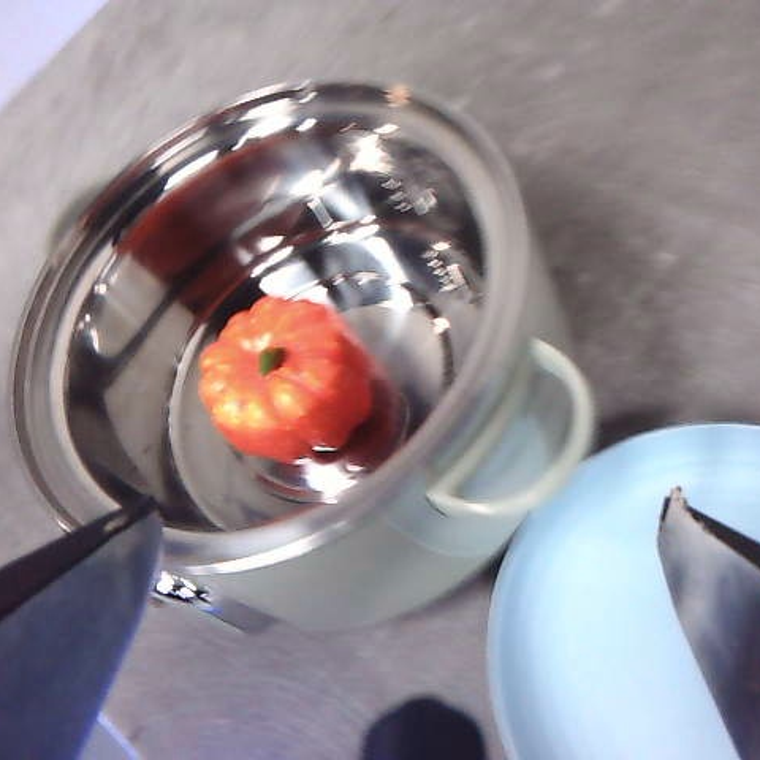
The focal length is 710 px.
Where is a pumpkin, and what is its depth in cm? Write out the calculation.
Location: (285, 377)
Opposite edges: (218, 430), (351, 338)
Apparent size = sqrt((351 - 218)^2 + (430 - 338)^2) = 162 px
Real size: about 7.3 cm
Depth = focal length * real size / apparent size = 710 * 7.3 / 162 = 32.0 cm
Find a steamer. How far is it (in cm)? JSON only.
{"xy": [369, 509], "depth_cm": 23.9}
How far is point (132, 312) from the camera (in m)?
0.352
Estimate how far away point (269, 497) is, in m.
0.360
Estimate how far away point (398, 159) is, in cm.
34.0
